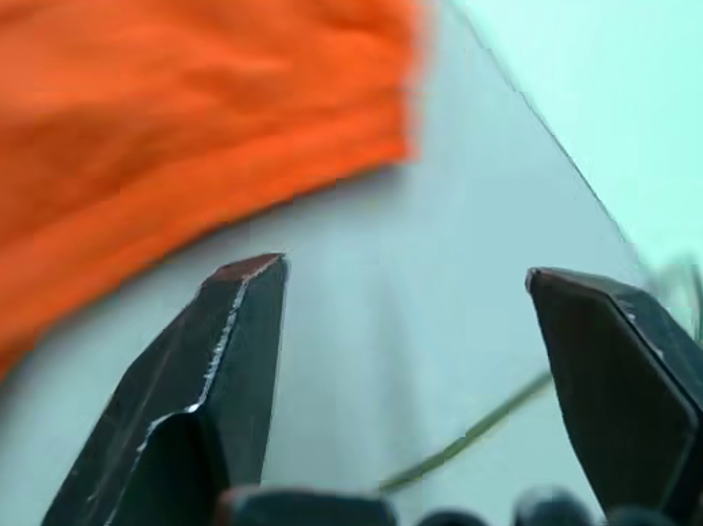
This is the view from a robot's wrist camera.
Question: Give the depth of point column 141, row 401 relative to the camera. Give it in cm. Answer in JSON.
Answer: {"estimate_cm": 6.2}

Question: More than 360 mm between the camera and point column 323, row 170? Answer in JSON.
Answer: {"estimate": false}

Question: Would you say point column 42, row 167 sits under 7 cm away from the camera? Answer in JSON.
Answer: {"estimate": false}

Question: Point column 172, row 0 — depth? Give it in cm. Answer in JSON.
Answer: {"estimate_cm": 19.0}

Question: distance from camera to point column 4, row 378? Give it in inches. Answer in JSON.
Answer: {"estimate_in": 5.8}

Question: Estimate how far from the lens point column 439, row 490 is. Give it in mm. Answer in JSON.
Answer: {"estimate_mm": 188}

